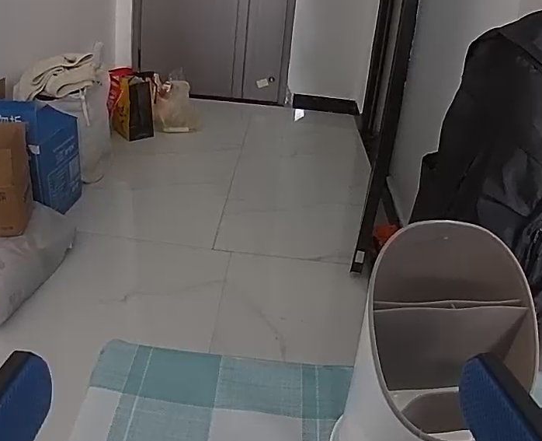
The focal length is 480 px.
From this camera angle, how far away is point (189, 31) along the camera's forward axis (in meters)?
2.38

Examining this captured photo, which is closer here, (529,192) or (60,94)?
(529,192)

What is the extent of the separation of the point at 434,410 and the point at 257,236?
114.0cm

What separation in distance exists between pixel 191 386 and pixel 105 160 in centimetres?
141.3

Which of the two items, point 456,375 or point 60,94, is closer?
point 456,375

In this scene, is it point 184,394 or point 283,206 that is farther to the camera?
point 283,206

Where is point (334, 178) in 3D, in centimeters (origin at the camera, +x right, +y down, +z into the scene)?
(23.6, -15.6, 176.8)

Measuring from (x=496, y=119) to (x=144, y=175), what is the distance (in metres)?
1.33

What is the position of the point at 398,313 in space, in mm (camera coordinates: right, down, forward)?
(72, 52, 259)

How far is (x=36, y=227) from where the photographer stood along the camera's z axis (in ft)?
3.53

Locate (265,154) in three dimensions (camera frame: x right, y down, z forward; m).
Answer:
(-0.023, -0.265, 1.911)

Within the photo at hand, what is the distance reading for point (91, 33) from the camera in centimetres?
199.6

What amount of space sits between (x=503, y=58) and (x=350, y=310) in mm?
748

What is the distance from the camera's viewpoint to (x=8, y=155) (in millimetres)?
918

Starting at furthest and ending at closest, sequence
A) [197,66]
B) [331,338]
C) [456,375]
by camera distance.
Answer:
[197,66] → [331,338] → [456,375]

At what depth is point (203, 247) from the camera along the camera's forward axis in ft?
4.24

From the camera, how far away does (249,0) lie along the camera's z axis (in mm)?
2279

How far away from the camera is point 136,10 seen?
2303mm

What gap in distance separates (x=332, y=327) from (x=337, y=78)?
1719 millimetres

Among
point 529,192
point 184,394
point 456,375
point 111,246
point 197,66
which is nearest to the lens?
point 456,375

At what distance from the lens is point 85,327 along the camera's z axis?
968 mm

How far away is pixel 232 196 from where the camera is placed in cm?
156.6

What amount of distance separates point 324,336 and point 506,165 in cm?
65.9
